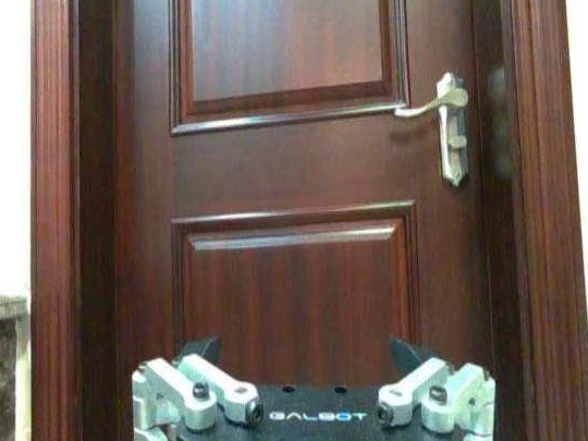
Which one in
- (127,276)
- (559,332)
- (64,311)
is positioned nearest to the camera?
(559,332)

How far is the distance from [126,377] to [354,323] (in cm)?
43.3

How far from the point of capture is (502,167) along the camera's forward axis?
0.550m

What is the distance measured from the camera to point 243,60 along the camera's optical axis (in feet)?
2.208

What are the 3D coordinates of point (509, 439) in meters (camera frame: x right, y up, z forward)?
(0.341, -0.261, 0.555)

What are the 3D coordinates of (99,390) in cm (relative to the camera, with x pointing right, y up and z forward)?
(-34.2, -22.4, 60.9)

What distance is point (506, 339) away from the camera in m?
0.550

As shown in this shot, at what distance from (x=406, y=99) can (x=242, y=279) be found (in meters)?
0.386

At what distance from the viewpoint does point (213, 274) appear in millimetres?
660

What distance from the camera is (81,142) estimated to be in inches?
23.40

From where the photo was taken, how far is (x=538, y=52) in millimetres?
508

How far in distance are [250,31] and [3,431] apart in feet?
2.124

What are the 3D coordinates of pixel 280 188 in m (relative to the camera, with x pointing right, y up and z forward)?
(-0.025, 0.043, 0.653)

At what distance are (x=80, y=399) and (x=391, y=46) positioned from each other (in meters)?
0.703

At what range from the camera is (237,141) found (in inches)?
26.21

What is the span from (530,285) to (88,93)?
0.748 meters

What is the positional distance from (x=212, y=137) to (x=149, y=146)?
0.127 m

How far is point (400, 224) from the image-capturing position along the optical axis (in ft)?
2.064

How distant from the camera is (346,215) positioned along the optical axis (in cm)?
63.9

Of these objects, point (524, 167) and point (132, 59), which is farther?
point (132, 59)

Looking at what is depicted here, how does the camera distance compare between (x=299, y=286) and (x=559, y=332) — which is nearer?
(x=559, y=332)

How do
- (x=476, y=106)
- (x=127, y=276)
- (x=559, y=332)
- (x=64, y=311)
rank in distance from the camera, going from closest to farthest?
(x=559, y=332)
(x=64, y=311)
(x=476, y=106)
(x=127, y=276)

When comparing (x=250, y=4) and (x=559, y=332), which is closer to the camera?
(x=559, y=332)
